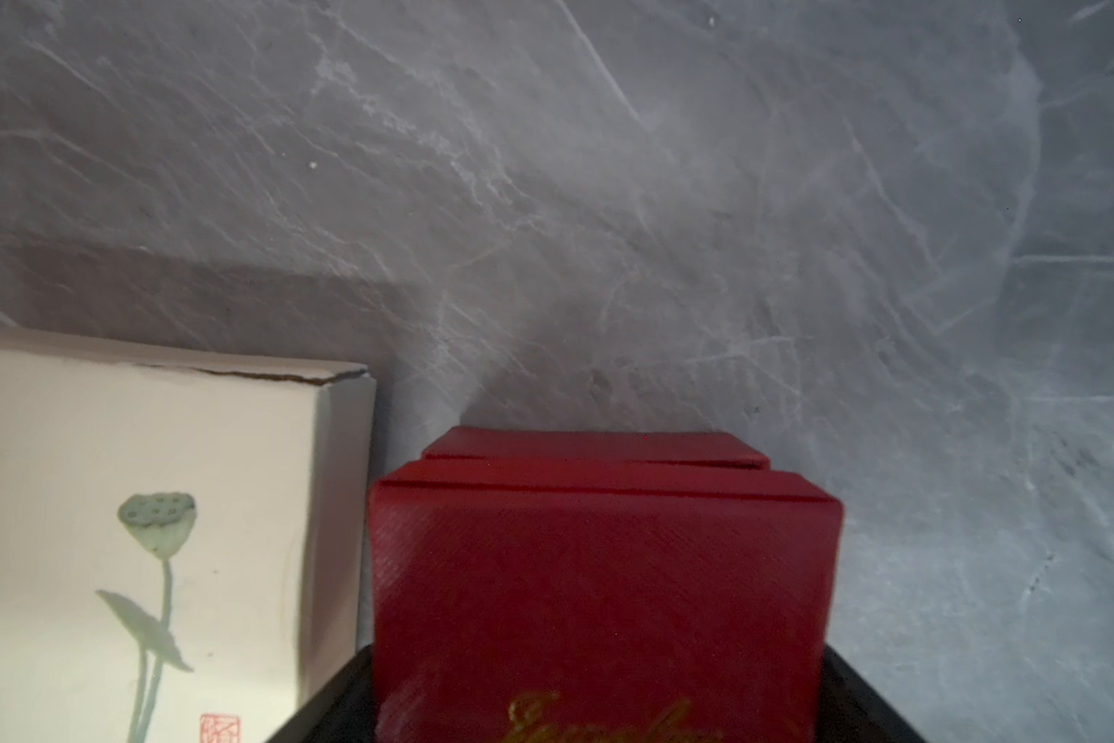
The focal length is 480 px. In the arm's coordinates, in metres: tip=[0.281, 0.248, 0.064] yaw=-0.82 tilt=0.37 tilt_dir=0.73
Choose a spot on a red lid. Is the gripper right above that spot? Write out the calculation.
Red lid: pixel (603, 608)
Where the gripper would land: (598, 670)
Offset right in the image ≈ 0.001 m
Offset up in the image ≈ 0.017 m
Image right, in the arm's axes = (cos(yaw), sin(yaw)) = (cos(-0.82), sin(-0.82)) = (0.682, -0.731)
Image up, in the arm's axes = (-sin(yaw), cos(yaw)) = (0.731, 0.682)
Move = offset right * image right + offset up * image up = 0.001 * (0.682, -0.731) + 0.017 * (0.731, 0.682) = (0.013, 0.011) m
Goal = tip + move = (0.281, 0.248) + (0.013, 0.011) = (0.294, 0.259) m
Distance to move = sqrt(0.013^2 + 0.011^2) = 0.017 m
Lined up (within 0.02 m)? 0.017 < 0.02, so yes
